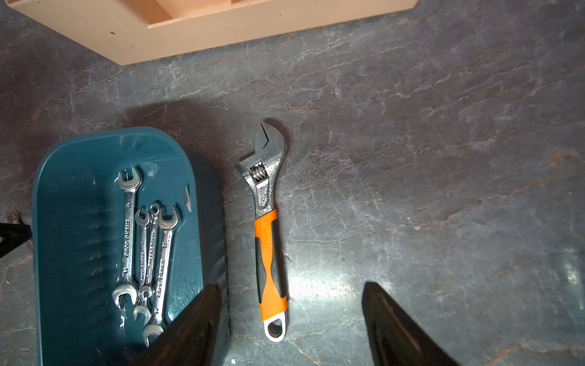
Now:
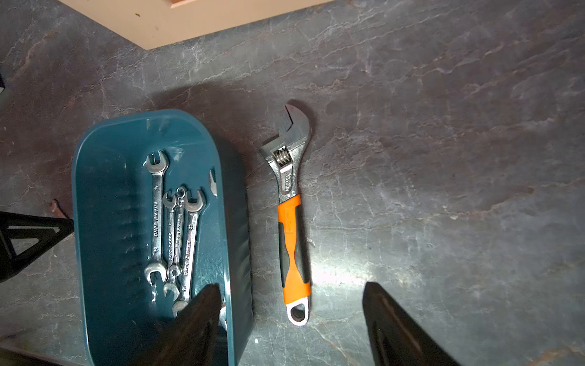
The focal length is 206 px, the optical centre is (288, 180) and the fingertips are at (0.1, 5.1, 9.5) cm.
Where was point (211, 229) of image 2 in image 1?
[186, 246]
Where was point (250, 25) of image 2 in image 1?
[228, 47]
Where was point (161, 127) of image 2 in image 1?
[135, 143]
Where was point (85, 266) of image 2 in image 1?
[44, 292]
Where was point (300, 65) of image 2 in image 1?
[275, 86]
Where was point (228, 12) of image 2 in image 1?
[205, 35]
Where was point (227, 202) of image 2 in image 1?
[202, 218]
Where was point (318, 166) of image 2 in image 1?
[294, 181]
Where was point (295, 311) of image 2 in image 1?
[272, 327]
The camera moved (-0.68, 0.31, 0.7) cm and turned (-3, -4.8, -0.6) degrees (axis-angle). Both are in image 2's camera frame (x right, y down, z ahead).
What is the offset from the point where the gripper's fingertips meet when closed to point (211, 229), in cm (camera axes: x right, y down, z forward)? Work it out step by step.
Match in image 1: (186, 246)
Lens distortion: small
With the camera's turn undone = (186, 246) rotated by (3, 4.8, 0.6) degrees = (207, 231)
Parallax in x = 207 - 211 = -4 px, too small to triangulate
Estimated depth ~ 23.5 cm
Right of the camera ~ -8.9 cm
Down from the camera ~ 5.2 cm
Offset = (right, down, depth) - fingertips = (-8.9, 5.2, 23.5) - (0.1, 5.1, 9.5) = (-9.0, 0.1, 14.0) cm
Would closing now pinch that exact spot? no
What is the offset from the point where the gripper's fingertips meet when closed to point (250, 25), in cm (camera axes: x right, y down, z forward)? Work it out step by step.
Match in image 1: (228, 47)
Lens distortion: small
With the camera's turn undone = (228, 47) rotated by (3, 4.8, 0.6) degrees = (246, 34)
Parallax in y = 34 - 25 = 9 px, too small to triangulate
Estimated depth ~ 21.9 cm
Right of the camera ~ -4.1 cm
Down from the camera ~ -15.4 cm
Offset = (right, down, depth) - fingertips = (-4.1, -15.4, 21.9) - (0.1, 5.1, 9.5) = (-4.2, -20.5, 12.4) cm
Would closing now pinch that exact spot? no
